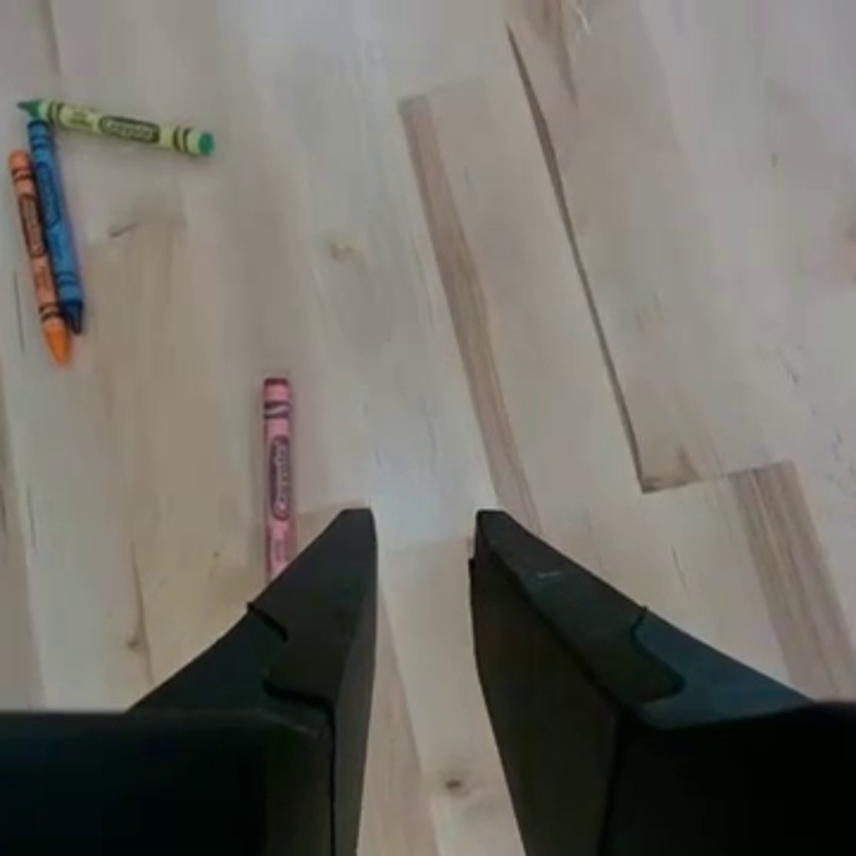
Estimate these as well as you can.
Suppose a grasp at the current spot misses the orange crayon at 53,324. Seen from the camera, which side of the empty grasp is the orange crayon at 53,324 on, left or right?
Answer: Left.
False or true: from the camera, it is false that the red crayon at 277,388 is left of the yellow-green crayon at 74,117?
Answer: True.
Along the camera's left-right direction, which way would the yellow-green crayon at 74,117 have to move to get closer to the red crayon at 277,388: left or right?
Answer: Right.
